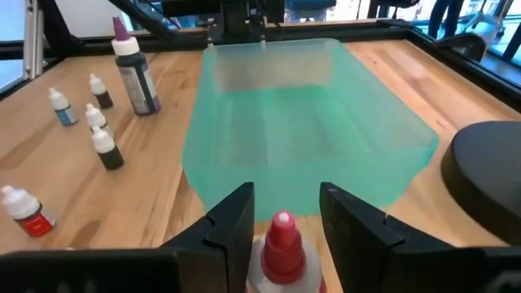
Q1. To avoid the translucent green tray at (x=301, y=123), does the gripper go right or left?
A1. Left.

Q2. Measured directly from the gripper's fingertips, is the pink-topped bottle at (x=285, y=272) more than 3 in away? Yes or no?
A2. No.

Q3. To get to the translucent green tray at (x=301, y=123), does the pink-topped bottle at (x=285, y=272) need to travel up or down in the frame?
A3. Up.

Q4. Camera-relative depth: does the pink-topped bottle at (x=285, y=272) move closer or farther to get to the translucent green tray at (x=301, y=123)?
A4. Farther.

